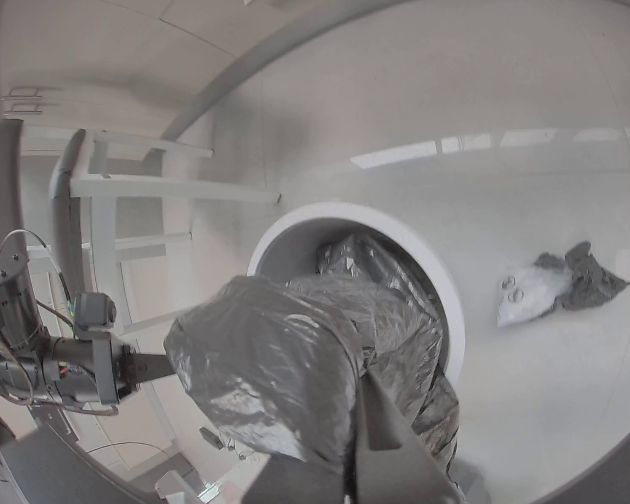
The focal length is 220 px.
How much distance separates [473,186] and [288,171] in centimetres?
40.1

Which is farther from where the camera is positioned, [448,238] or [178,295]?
[178,295]

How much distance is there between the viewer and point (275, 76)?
1.665 feet

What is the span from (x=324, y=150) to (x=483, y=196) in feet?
1.078

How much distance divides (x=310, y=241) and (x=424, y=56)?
16.87 inches

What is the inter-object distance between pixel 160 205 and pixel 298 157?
0.888 meters

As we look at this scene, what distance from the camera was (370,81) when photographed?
36.9cm

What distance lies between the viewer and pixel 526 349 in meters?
0.257

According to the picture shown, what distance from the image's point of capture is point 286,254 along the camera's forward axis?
24.4 centimetres

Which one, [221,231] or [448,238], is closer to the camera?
[448,238]

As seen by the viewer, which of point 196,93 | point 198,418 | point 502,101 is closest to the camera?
point 502,101

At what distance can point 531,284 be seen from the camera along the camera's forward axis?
21.4 centimetres

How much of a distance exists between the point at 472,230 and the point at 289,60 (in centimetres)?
61.5

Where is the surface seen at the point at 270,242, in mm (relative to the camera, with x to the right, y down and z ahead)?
(-44, -10, 217)

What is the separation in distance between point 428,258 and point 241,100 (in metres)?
0.733

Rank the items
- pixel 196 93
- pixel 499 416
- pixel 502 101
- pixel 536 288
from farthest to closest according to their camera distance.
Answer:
pixel 196 93, pixel 499 416, pixel 502 101, pixel 536 288

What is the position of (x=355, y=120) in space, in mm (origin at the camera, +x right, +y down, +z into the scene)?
(76, -270, 400)

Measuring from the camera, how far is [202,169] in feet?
2.407

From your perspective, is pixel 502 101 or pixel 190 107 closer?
pixel 502 101

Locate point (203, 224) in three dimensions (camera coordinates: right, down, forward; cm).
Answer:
(-40.7, -9.8, 75.6)

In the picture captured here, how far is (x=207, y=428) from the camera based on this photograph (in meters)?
1.152

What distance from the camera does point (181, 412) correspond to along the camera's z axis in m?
1.403

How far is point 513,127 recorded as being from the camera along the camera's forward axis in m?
0.239
